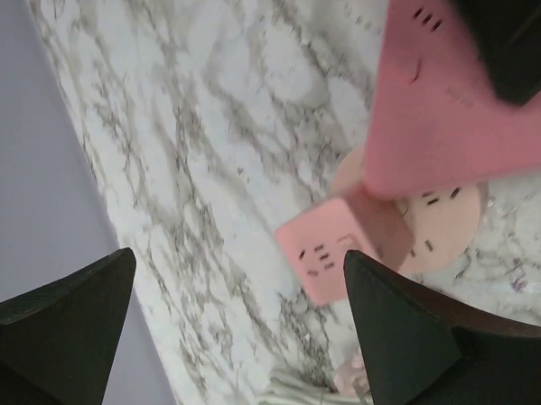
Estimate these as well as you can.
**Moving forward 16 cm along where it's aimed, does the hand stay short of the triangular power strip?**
No

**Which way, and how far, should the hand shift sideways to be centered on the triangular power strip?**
From here, 10.7 cm right.

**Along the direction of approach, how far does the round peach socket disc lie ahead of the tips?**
Estimated 6.2 cm.

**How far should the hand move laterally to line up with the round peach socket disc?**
Maybe 12.9 cm right.

